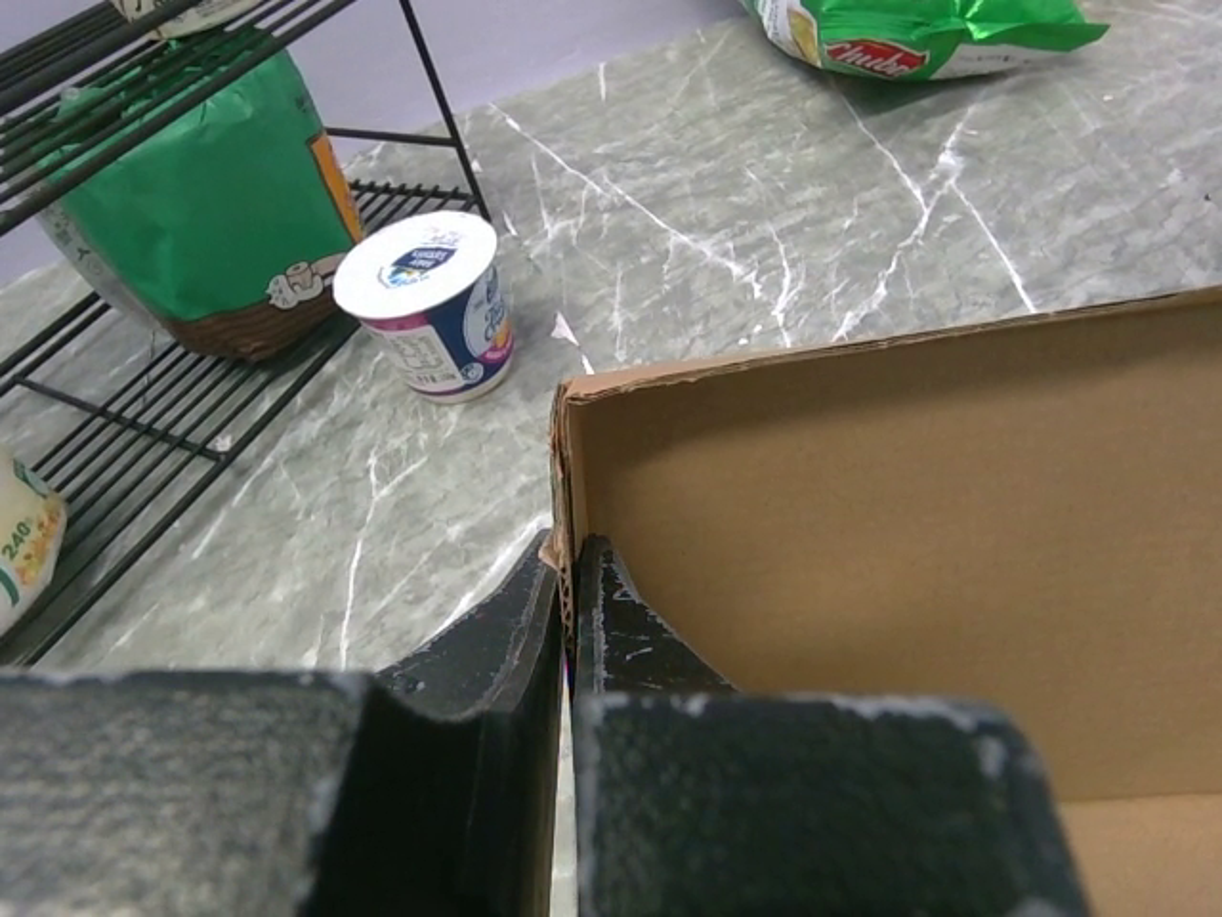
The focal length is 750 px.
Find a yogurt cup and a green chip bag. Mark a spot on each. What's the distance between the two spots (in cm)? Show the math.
Yogurt cup: pixel (422, 285), depth ≈ 30.7 cm
Green chip bag: pixel (888, 39), depth ≈ 39.3 cm
Difference in the image plane ≈ 27.2 cm
Depth difference = 39.3 - 30.7 = 8.6 cm
Straight-line distance = √(difference in the image plane² + depth difference²) = √(27.2² + 8.6²) = 28.5 cm
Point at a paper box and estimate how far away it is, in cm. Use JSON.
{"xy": [965, 511], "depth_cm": 16.0}
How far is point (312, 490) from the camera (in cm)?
33.6
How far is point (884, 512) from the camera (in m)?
0.16
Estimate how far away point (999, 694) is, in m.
0.18
